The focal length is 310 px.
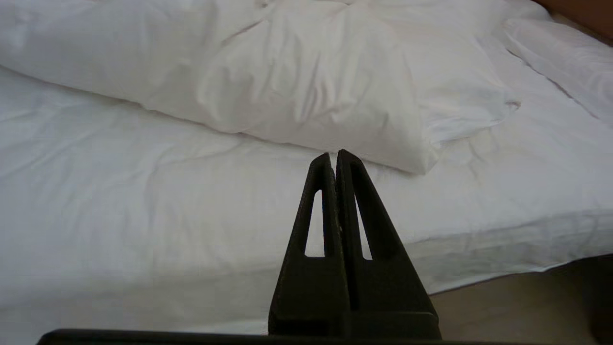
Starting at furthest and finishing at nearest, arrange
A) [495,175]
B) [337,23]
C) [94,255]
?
[495,175]
[337,23]
[94,255]

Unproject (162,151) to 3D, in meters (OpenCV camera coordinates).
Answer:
(-0.221, -0.038, 0.477)

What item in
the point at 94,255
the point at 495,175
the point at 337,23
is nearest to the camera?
the point at 94,255

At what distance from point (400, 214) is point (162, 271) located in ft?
1.192

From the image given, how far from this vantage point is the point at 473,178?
2.004 feet

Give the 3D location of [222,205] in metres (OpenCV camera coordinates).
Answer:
(-0.119, 0.041, 0.443)

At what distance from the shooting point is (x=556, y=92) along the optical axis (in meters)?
1.000

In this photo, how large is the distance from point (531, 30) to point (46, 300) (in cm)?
157.6

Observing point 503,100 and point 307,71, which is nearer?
point 307,71

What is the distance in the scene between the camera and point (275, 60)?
44.1cm

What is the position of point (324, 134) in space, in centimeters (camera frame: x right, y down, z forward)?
(2.8, -6.4, 48.0)

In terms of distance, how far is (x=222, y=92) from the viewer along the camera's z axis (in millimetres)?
452

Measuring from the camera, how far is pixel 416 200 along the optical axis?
0.534 metres

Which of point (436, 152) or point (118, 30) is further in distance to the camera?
point (436, 152)

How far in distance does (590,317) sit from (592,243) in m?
0.475

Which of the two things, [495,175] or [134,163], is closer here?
[134,163]

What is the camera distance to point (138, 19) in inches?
16.10

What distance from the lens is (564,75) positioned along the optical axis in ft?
3.359

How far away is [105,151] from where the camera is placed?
45.3cm

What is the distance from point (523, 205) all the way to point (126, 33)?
28.96 inches

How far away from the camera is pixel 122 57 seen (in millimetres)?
425

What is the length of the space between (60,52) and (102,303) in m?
0.345

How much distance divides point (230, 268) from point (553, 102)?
107.1 centimetres
